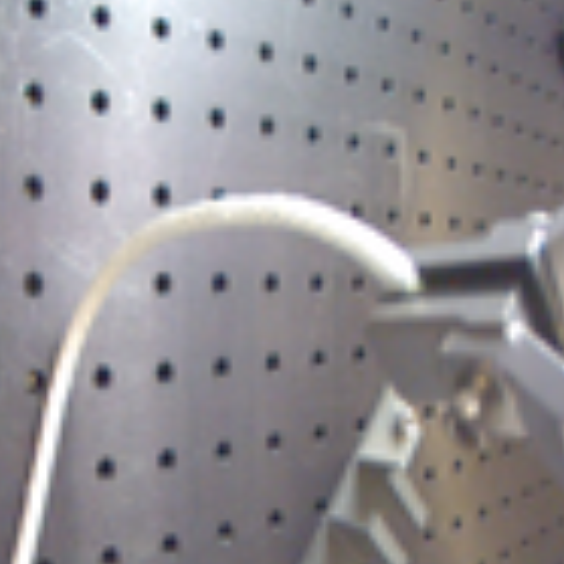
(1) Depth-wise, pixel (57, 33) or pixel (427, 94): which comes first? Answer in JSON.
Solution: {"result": "pixel (57, 33)"}
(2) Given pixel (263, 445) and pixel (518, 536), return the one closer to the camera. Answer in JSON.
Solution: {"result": "pixel (263, 445)"}
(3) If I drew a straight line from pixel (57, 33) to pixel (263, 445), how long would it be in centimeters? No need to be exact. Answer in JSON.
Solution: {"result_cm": 15}
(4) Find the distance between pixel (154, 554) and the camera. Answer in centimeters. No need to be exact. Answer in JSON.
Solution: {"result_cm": 23}
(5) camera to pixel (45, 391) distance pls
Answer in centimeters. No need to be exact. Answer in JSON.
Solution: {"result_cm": 22}
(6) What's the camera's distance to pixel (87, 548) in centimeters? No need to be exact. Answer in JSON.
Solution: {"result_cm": 21}
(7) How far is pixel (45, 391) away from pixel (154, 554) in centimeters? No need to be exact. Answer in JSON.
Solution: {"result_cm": 6}
